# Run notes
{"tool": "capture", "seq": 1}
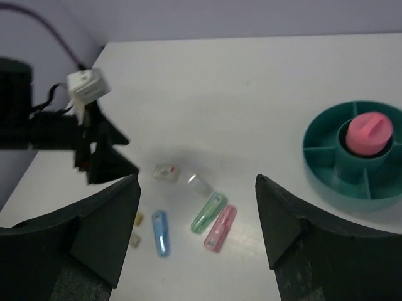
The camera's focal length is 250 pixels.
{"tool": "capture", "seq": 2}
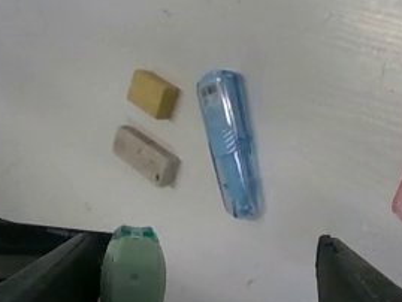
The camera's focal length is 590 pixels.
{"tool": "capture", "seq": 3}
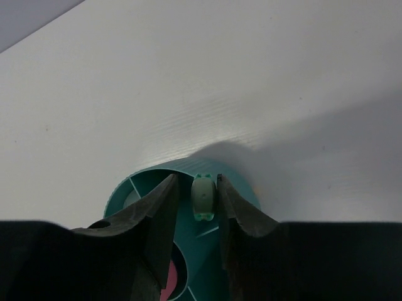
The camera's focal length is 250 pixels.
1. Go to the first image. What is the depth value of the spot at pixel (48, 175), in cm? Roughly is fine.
About 67 centimeters
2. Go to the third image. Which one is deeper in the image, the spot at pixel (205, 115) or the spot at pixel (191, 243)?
The spot at pixel (205, 115)
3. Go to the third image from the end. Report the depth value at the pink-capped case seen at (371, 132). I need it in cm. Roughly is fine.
About 27 centimeters
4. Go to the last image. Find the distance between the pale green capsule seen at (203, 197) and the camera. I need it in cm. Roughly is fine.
About 13 centimeters
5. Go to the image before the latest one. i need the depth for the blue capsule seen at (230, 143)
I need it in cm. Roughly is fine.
About 33 centimeters
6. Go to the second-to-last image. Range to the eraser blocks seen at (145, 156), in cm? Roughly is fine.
About 38 centimeters
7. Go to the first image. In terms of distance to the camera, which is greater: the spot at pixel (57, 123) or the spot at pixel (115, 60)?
The spot at pixel (115, 60)
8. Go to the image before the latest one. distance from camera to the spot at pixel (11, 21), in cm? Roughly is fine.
About 52 centimeters
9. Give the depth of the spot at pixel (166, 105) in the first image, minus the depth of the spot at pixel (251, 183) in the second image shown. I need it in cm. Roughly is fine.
30 centimeters
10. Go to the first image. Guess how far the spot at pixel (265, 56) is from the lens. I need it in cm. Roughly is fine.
About 58 centimeters
